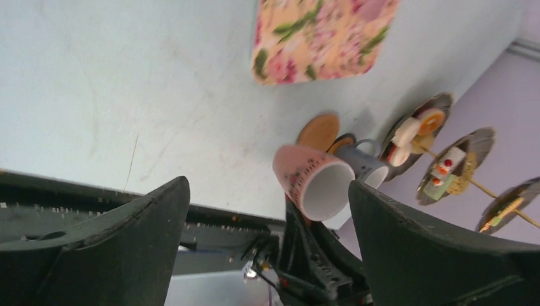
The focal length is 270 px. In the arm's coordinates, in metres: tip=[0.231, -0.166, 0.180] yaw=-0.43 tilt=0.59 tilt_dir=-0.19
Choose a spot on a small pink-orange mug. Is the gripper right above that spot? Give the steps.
Small pink-orange mug: at (314, 174)
Spot straight below the gripper: (166, 66)
Gap right in the picture ≈ 0.081 m
Gap up in the picture ≈ -0.081 m
Picture right, in the arm's axes = (cos(yaw), sin(yaw)) = (cos(-0.43), sin(-0.43)) = (0.909, -0.417)
Picture up, in the arm's axes = (-sin(yaw), cos(yaw)) = (0.417, 0.909)
Move = gap right × picture right + gap up × picture up = 0.081 × (0.909, -0.417) + (-0.081) × (0.417, 0.909) = (0.040, -0.107) m
Goal = tip + move = (0.231, -0.166) + (0.040, -0.107) = (0.271, -0.273) m
Length of the move = √(0.040² + (-0.107)²) = 0.114 m
Lined up (within 0.02 m)? 0.114 ≥ 0.02, so no
